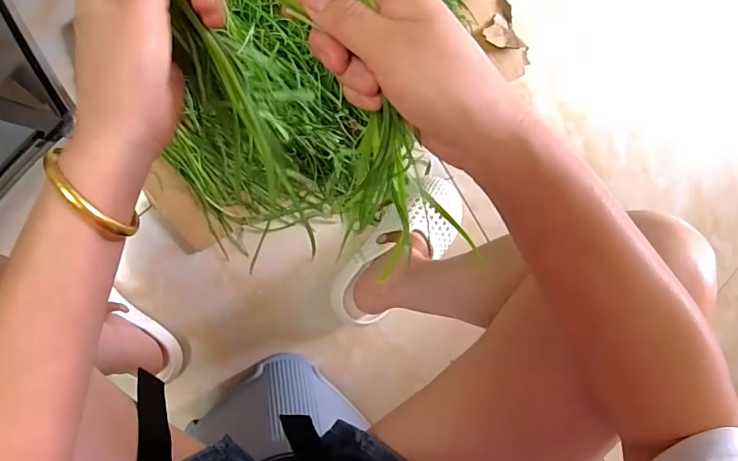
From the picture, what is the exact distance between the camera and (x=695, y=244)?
28.5cm

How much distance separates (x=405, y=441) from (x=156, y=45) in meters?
0.354

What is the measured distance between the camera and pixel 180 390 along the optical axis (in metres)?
0.687

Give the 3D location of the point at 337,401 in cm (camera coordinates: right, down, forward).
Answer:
(-4.5, 23.7, 65.9)

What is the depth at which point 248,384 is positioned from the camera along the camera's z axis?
68.6cm

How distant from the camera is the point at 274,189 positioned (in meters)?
0.685

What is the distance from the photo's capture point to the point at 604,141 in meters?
0.808

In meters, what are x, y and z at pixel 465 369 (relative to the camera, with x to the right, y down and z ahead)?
(0.080, 0.114, 0.394)

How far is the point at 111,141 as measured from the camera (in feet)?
0.664

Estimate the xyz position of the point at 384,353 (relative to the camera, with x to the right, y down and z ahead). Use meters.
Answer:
(0.024, 0.191, 0.753)

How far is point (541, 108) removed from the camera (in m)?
0.783

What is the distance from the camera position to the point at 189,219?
26.17 inches

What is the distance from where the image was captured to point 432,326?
777 mm
